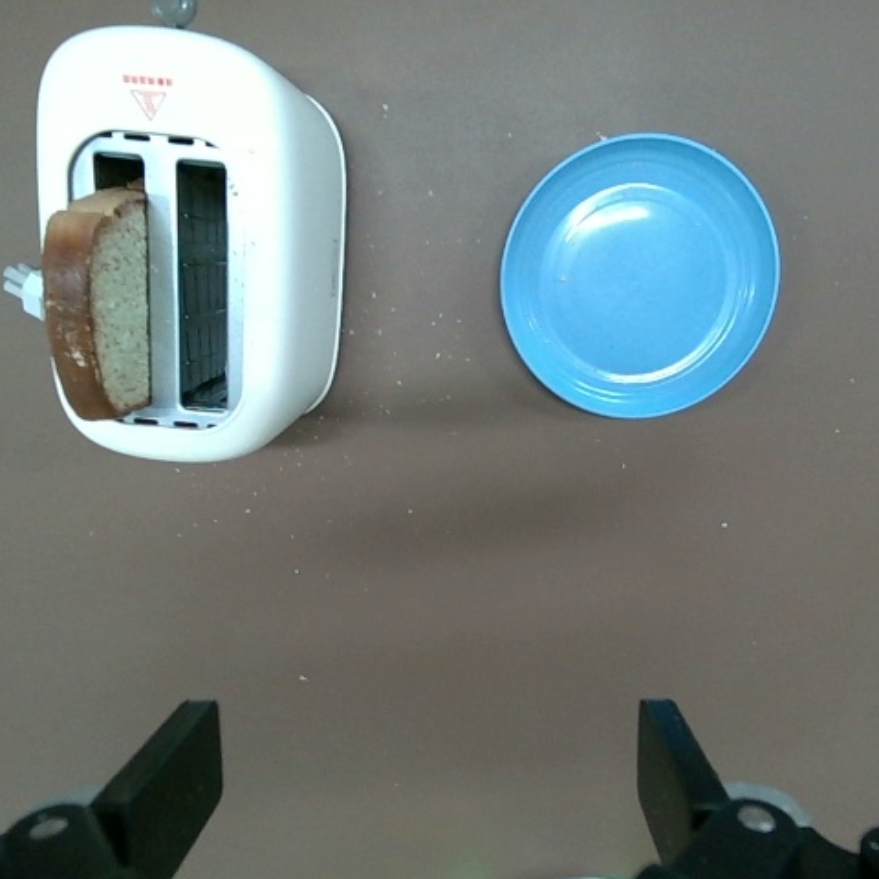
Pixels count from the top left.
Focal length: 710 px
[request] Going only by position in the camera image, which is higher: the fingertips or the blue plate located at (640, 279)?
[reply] the blue plate located at (640, 279)
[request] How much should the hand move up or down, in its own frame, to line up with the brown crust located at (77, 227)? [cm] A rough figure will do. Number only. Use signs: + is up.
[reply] 14
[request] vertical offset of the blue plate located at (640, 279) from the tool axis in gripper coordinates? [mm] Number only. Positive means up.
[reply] 154
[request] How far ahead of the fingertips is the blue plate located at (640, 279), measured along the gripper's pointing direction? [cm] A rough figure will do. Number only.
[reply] 37
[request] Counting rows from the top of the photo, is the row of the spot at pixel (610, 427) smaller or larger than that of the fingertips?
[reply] smaller
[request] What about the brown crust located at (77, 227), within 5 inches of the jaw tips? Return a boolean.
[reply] false
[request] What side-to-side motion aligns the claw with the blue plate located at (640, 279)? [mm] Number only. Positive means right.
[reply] 129
